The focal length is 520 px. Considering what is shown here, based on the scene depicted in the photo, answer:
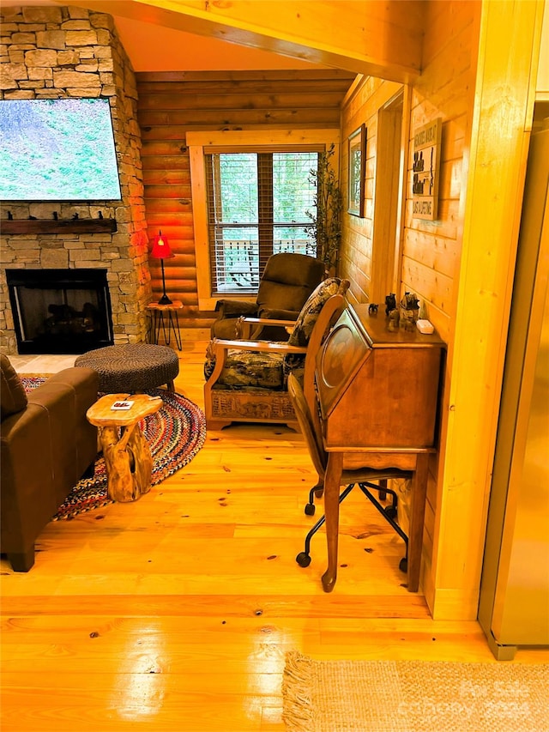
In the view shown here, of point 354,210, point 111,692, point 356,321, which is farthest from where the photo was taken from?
point 354,210

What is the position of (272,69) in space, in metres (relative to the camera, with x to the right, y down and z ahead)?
(-0.02, -2.97, 5.25)

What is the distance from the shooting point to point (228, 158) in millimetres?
5660

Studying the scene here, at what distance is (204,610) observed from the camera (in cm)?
207

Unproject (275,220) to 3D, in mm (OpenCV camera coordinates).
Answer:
(14, -1610, 5820)

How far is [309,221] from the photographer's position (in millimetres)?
5816

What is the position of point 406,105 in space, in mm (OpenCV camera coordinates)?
(596, -1177, 2373)

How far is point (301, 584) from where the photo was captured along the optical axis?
221 cm

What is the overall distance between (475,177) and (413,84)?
0.89 meters

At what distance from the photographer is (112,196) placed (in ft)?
16.4

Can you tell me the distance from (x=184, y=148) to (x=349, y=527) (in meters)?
4.52

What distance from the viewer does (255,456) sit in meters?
3.34

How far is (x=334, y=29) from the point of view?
75.8 inches

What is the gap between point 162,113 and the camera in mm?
5520

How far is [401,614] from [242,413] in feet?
6.14

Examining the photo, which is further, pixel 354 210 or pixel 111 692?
pixel 354 210

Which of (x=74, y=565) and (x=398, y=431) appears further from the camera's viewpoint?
(x=74, y=565)

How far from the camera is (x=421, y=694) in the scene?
1.70m

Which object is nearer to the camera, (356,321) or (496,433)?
(496,433)

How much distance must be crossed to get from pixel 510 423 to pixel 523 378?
18 centimetres

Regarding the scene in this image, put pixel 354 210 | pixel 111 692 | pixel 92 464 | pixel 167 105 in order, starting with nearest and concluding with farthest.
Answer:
pixel 111 692, pixel 92 464, pixel 354 210, pixel 167 105

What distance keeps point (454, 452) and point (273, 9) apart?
167 centimetres

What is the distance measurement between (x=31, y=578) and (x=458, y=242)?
2.18 meters
